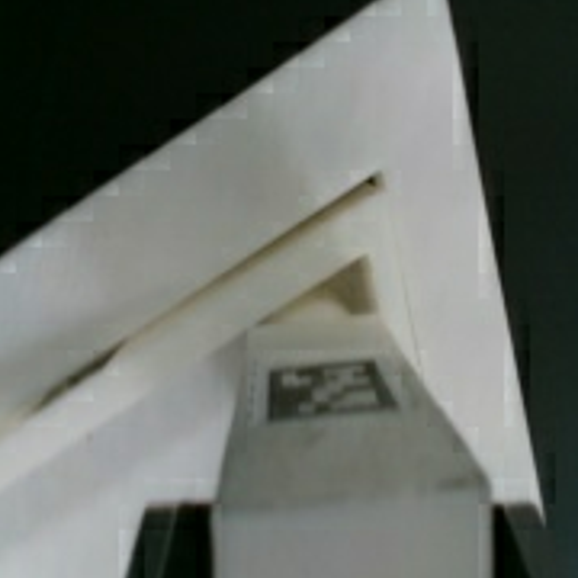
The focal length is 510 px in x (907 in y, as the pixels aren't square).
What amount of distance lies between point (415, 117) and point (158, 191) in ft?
0.186

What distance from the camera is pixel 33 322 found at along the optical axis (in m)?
0.117

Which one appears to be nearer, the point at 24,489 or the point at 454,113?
the point at 454,113

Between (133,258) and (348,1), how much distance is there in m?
0.067

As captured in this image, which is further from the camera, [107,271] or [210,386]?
[210,386]

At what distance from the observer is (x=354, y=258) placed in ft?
0.367

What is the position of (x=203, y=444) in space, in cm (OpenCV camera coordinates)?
(-2.4, 2.5, 14.4)

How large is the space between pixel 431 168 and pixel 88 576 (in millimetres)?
116

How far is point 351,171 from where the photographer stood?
110 millimetres

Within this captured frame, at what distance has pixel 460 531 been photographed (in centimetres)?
6.0

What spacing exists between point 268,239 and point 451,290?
0.135ft

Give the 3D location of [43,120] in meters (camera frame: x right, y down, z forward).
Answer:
(-0.067, -0.026, 0.141)

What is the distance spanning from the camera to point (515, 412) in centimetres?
11.3

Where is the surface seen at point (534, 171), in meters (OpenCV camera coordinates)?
(0.067, -0.018, 0.136)

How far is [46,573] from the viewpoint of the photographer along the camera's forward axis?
0.495 ft

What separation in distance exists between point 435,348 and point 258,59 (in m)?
0.064

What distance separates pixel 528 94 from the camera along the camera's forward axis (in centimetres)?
13.4

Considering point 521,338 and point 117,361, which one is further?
point 521,338

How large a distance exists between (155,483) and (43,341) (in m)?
0.042

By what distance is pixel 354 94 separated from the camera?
10.8cm

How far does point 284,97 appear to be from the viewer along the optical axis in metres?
0.109
